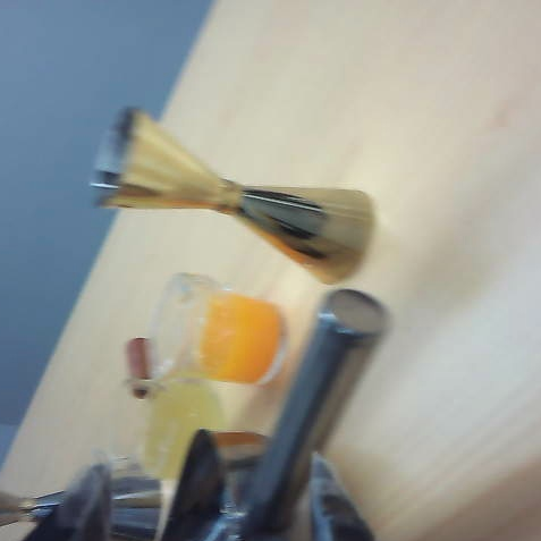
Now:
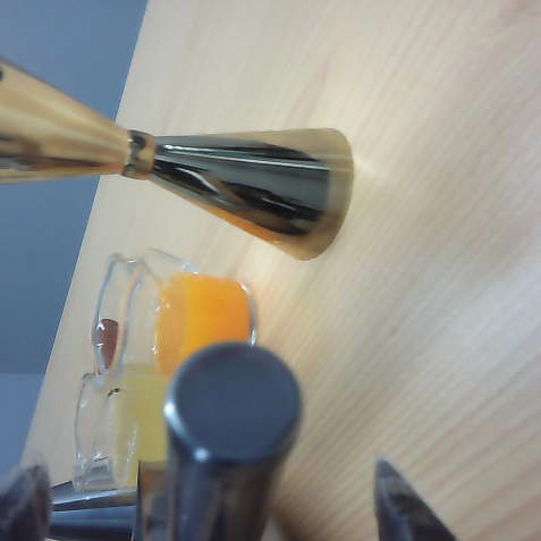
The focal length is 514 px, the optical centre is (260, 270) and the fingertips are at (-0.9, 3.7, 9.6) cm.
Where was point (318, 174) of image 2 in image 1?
[349, 220]
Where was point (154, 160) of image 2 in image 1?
[238, 201]
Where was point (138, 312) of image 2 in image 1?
[189, 325]
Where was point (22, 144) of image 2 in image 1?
[160, 186]
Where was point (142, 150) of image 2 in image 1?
[228, 193]
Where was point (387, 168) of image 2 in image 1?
[401, 219]
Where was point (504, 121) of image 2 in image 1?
[489, 192]
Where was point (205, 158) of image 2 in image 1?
[272, 202]
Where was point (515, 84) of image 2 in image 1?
[497, 168]
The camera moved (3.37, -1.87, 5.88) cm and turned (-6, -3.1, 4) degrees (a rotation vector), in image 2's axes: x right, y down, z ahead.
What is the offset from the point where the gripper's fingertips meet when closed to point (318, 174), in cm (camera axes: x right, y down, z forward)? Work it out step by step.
Match in image 1: (349, 220)
Lens distortion: small
Without the rotation = (349, 220) rotated by (6, 3.1, -4) degrees = (374, 157)
Disparity in x = 374 - 318 = 56 px
Pixels from centre = 374 - 260 = 114 px
Depth = (focal length · move right - pixels from centre · move ahead) / disparity = (514 · 3.37 - 114 · 5.88) / 56 = (1732.18 - 670.32) / 56 = 1061.86 / 56 = 19.0 cm
Right of the camera = (x - centre x) · depth / focal length = (318 - 260) · 19.0 / 514 = 2.1 cm
Down from the camera = (y - centre y) · depth / focal length = (174 - 270) · 19.0 / 514 = -3.5 cm
Offset = (right, down, depth) - fingertips = (2.1, -3.5, 19.0) - (-0.9, 3.7, 9.6) = (3.0, -7.2, 9.4) cm
Between the fingers? no
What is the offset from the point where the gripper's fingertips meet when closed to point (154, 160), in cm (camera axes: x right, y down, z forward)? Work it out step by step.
Match in image 1: (238, 201)
Lens distortion: small
Without the rotation = (238, 201) rotated by (6, 3.1, -4) degrees = (259, 146)
Disparity in x = 259 - 154 = 105 px
Pixels from centre = 259 - 260 = -1 px
Depth = (focal length · move right - pixels from centre · move ahead) / disparity = (514 · 3.37 - (-1) · 5.88) / 105 = (1732.18 - (-5.88)) / 105 = 1738.06 / 105 = 16.6 cm
Right of the camera = (x - centre x) · depth / focal length = (154 - 260) · 16.6 / 514 = -3.4 cm
Down from the camera = (y - centre y) · depth / focal length = (160 - 270) · 16.6 / 514 = -3.6 cm
Offset = (right, down, depth) - fingertips = (-3.4, -3.6, 16.6) - (-0.9, 3.7, 9.6) = (-2.5, -7.3, 7.0) cm
Between the fingers? no
